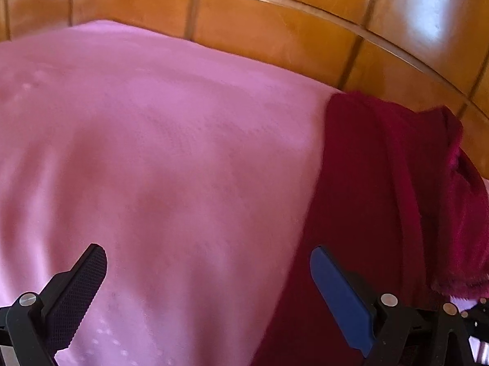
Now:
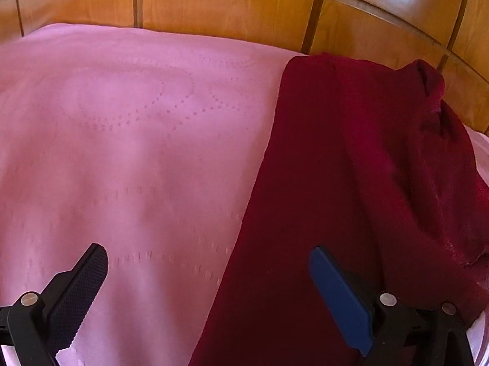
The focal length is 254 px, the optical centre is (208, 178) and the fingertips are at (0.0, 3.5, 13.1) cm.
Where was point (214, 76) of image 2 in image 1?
[267, 99]
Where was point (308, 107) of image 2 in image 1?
[349, 140]
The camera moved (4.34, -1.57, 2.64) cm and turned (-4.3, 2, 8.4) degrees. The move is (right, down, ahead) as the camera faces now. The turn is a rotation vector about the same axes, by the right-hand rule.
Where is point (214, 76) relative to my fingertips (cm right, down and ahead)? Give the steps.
Match in image 1: (267, 99)
Lens distortion: too large to triangulate
Depth by eye: about 28.9 cm
Right of the camera: about 0.7 cm
Down from the camera: about -12.5 cm
Offset = (right, down, depth) - fingertips = (0.7, -12.5, 28.9) - (0.0, 3.5, 13.1) = (0.7, -16.0, 15.8) cm
Between the fingers? no
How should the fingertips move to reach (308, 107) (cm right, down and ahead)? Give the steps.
Match in image 1: (349, 140)
Lens distortion: too large to triangulate
Depth by eye: about 22.7 cm
Right of the camera: about 9.8 cm
Down from the camera: about -6.9 cm
Offset = (right, down, depth) - fingertips = (9.8, -6.9, 22.7) - (0.0, 3.5, 13.1) = (9.8, -10.4, 9.6) cm
Between the fingers? no
